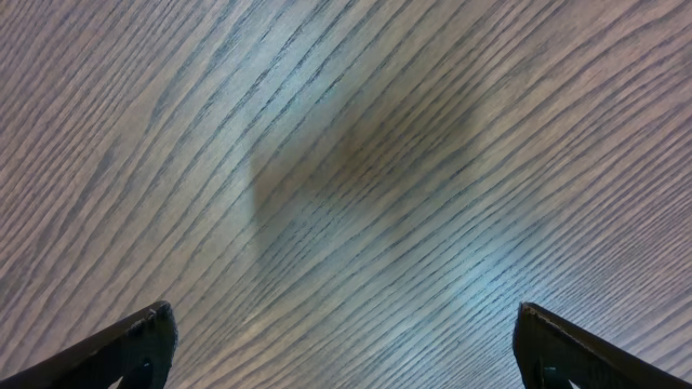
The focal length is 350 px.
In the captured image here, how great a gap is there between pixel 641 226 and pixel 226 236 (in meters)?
0.232

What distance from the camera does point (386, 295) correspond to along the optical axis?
8.09 inches

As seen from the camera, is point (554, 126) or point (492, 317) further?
point (492, 317)

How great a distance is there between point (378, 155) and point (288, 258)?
78 millimetres

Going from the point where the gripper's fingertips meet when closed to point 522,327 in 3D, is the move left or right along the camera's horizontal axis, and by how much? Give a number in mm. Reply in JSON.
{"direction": "right", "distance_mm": 47}

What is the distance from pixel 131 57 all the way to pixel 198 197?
0.078 meters

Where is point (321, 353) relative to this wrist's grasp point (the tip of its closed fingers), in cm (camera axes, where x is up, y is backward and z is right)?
(-6.5, -12.1, -1.3)

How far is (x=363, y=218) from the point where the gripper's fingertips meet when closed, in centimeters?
10.2

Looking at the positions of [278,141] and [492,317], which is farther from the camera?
[492,317]

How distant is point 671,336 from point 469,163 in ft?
0.546

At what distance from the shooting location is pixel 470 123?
0.181 metres

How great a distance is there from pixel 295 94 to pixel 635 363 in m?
0.161

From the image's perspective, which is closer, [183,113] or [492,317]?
[183,113]

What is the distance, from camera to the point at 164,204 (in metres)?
0.195

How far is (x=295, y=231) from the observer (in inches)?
7.75

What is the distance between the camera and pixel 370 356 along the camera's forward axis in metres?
0.216

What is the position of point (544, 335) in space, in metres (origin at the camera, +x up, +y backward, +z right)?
(-0.033, -0.081, 0.047)

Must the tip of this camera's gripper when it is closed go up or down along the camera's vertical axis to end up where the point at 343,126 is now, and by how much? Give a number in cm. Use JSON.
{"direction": "up", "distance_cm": 6.9}

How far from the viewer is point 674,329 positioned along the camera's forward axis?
20.7 cm

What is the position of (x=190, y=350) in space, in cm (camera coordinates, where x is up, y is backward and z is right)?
(-9.8, -21.7, -9.5)

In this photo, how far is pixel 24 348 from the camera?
0.220m

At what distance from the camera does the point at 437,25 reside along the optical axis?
0.170 m

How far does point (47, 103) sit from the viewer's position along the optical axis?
18.2 centimetres

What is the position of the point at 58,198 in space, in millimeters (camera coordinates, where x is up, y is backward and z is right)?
(-3, -195, -160)

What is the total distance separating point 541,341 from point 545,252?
134 millimetres
